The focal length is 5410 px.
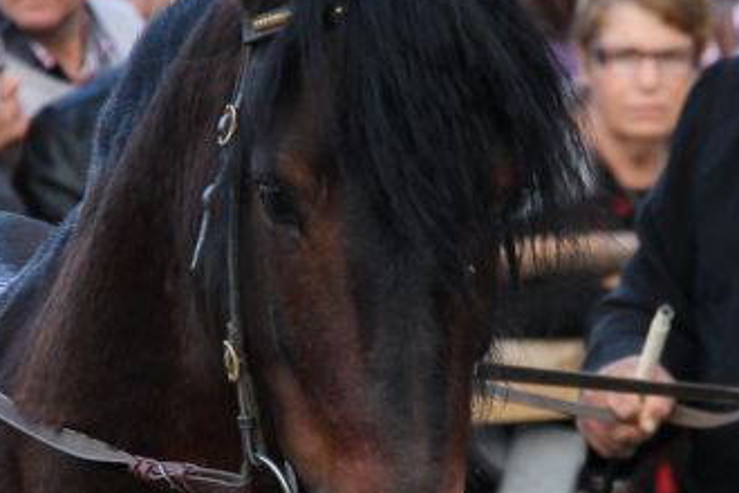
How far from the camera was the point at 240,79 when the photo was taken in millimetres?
6778

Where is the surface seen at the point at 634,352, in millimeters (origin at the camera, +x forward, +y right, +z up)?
(9412, 462, -185)

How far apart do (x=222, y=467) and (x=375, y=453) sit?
0.91m

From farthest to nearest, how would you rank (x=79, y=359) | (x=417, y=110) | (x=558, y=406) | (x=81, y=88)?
(x=81, y=88) → (x=558, y=406) → (x=79, y=359) → (x=417, y=110)

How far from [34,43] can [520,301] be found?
813cm

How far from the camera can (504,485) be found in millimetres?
12180

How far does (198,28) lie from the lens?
23.6ft

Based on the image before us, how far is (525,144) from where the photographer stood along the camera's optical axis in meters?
6.51

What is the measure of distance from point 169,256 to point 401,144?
3.28 ft

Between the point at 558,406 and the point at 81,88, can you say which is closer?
the point at 558,406

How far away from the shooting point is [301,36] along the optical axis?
6474 millimetres

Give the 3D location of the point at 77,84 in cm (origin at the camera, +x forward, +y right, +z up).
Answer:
(1484, -80, 44)

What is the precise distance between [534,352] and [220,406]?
539 cm

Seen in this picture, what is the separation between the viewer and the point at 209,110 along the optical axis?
7.03m

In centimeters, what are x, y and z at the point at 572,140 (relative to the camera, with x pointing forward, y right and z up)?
(675, 25, 13)

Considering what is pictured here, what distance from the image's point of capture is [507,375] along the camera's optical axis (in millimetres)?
7502

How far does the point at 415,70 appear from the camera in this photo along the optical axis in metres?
6.34

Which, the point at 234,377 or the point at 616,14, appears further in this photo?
the point at 616,14

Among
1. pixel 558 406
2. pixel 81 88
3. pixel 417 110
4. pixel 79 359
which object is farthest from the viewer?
pixel 81 88

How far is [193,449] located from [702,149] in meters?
2.61

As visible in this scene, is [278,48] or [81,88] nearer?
[278,48]

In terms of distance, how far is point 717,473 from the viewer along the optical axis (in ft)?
30.6

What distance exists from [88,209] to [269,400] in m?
1.07
